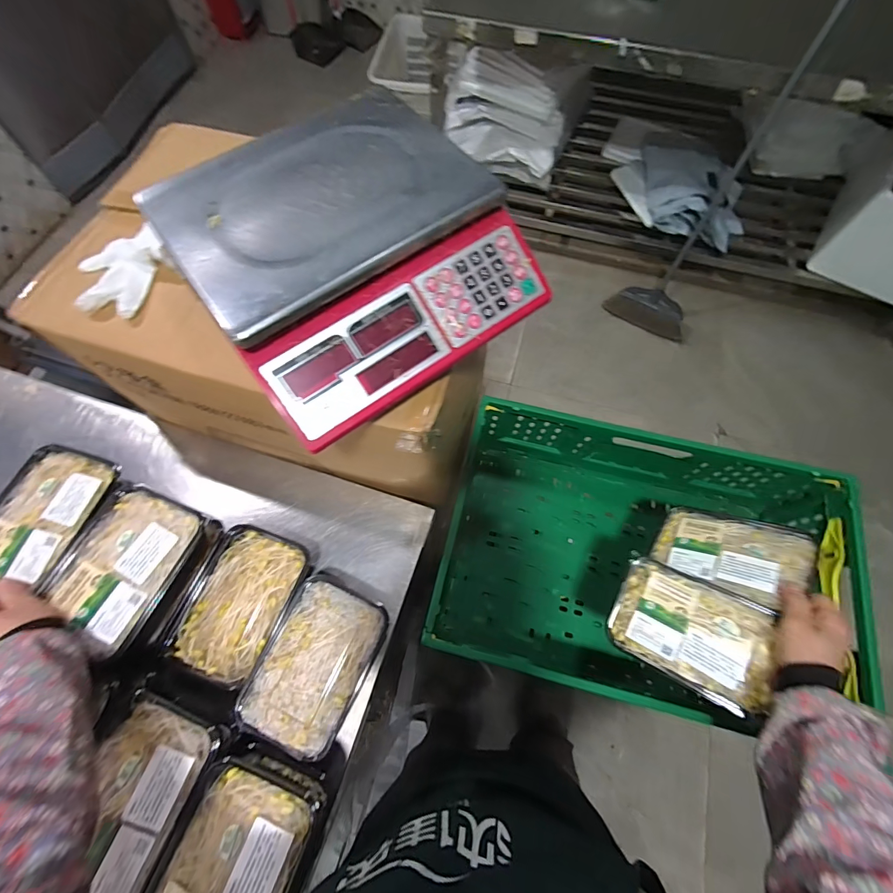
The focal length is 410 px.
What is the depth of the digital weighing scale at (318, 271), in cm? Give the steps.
Edges: (275, 130), (443, 374)
Actual span ~ 30.0 cm
Span in the image = sqrt((443 - 275)**2 + (374 - 130)**2) = 296 px
Depth = focal length * actual span / span in the image = 410 * 30.0 / 296 = 41.6 cm
